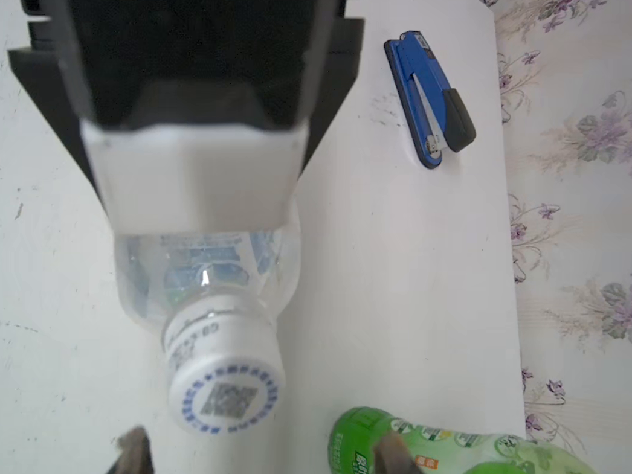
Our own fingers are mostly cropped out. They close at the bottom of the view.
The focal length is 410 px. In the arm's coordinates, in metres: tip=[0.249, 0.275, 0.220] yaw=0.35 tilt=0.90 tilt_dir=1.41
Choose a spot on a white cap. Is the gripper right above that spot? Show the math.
White cap: at (227, 396)
Going straight down, the gripper lands at: (92, 390)
Error right in the image ≈ -0.007 m, after correcting for the viewing angle (in raw pixels, the point is right of the landing spot)
Error up in the image ≈ 0.012 m
Image right, in the arm's axes = (cos(yaw), sin(yaw)) = (cos(0.35), sin(0.35)) = (0.939, 0.343)
Image up, in the arm's axes = (-sin(yaw), cos(yaw)) = (-0.343, 0.939)
Move = error right · image right + error up · image up = -0.007 · (0.939, 0.343) + 0.012 · (-0.343, 0.939) = (-0.011, 0.009) m
New position = tip + move = (0.249, 0.275) + (-0.011, 0.009) = (0.238, 0.284) m
Distance to move = √((-0.011)² + 0.009²) = 0.014 m
Lined up (within 0.02 m)? 0.014 < 0.02, so yes
